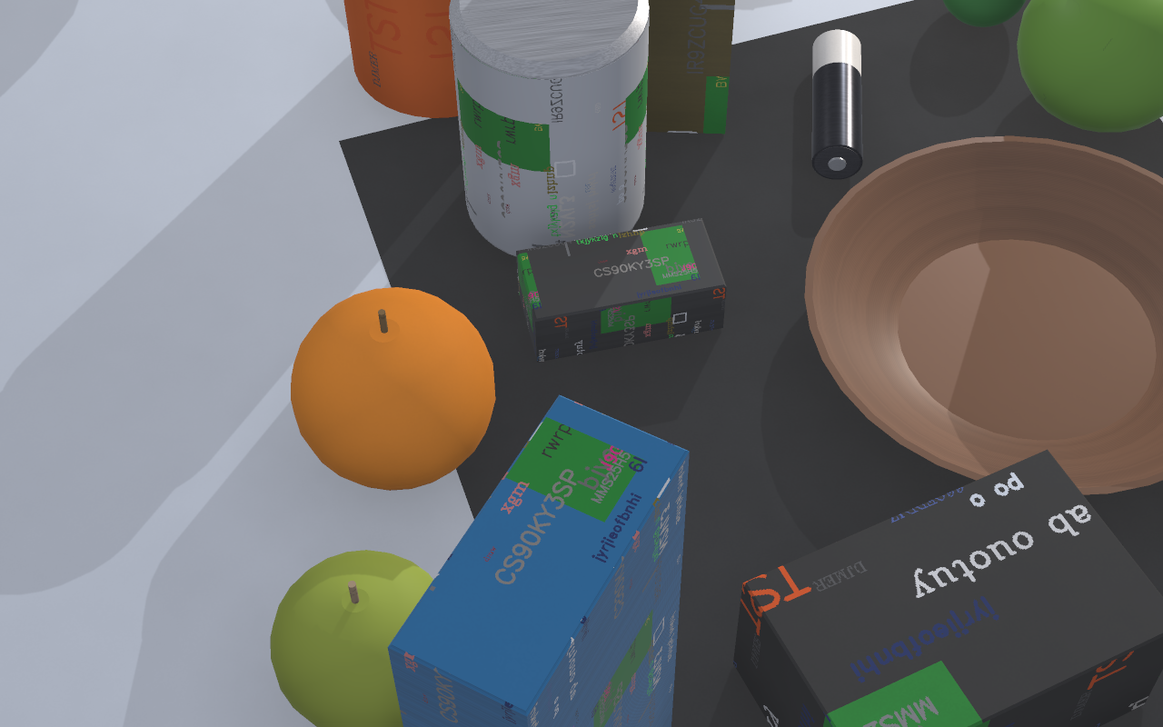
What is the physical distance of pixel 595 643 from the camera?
45.9 cm

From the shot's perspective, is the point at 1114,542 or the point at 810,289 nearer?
the point at 1114,542

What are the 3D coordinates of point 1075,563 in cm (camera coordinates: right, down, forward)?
(15.8, 6.4, 57.7)

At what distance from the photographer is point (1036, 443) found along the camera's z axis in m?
0.667

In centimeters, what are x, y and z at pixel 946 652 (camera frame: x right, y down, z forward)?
(11.3, 9.0, 55.9)

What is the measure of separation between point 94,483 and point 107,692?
8.8 centimetres

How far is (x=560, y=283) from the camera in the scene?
0.689 metres

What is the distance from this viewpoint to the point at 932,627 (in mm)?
564

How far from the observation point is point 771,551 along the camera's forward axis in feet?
2.121

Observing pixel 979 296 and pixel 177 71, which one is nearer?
pixel 979 296

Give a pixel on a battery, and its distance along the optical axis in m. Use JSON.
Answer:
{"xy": [837, 104], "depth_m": 0.753}

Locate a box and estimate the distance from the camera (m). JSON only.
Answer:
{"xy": [621, 289], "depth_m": 0.686}

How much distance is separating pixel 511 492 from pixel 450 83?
0.333m

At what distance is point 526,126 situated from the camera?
0.665 metres

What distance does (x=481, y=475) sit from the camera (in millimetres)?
668

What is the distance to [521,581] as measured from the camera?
17.58 inches

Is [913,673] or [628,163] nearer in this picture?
[913,673]

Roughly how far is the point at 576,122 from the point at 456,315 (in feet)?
0.284

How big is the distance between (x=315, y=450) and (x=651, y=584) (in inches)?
7.36
